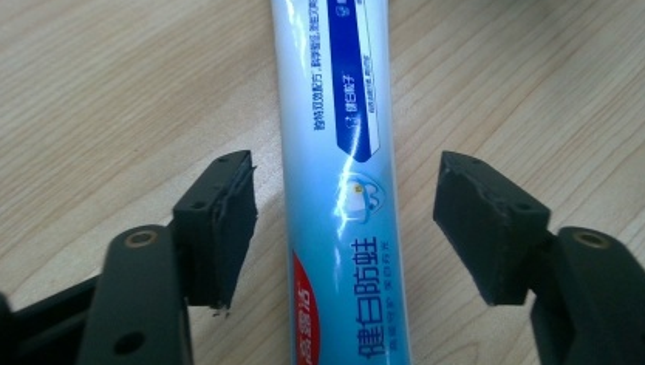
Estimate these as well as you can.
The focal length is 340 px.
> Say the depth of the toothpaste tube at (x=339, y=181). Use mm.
105
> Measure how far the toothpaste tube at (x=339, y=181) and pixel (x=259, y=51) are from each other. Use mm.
78
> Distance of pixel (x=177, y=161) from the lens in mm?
135
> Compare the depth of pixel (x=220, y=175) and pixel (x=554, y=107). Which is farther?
pixel (x=554, y=107)
